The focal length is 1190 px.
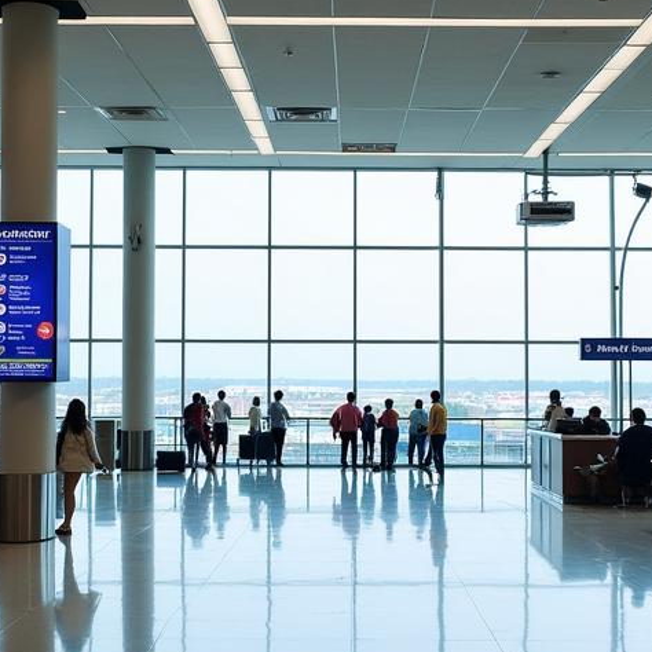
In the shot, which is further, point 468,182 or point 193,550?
point 468,182

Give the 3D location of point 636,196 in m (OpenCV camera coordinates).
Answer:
(6.39, -2.67, 25.00)

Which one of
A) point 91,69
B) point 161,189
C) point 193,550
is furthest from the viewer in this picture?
point 161,189

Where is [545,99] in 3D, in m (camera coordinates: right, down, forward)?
(3.21, -3.31, 17.77)

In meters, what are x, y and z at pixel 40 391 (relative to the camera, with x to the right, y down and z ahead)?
(-2.97, 0.68, 12.28)

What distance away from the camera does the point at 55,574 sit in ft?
33.6

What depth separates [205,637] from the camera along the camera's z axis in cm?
762

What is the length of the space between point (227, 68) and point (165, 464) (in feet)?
31.1

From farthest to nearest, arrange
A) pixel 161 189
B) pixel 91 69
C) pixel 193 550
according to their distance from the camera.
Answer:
pixel 161 189 → pixel 91 69 → pixel 193 550

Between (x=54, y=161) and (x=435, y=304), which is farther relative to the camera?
(x=435, y=304)

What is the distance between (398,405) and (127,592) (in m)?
17.5

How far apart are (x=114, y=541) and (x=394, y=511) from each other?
502cm

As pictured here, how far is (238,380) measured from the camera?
1034 inches

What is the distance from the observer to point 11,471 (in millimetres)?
12122

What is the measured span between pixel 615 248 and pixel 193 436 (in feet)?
33.6

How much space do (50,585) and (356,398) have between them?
16.8m

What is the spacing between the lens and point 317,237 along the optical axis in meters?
26.4

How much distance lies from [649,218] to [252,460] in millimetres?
10187

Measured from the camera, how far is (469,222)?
26.5 metres

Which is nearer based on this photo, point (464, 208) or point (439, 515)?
point (439, 515)

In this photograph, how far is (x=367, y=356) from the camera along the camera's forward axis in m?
26.4

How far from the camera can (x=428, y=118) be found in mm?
19328

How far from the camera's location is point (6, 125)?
12.3 metres
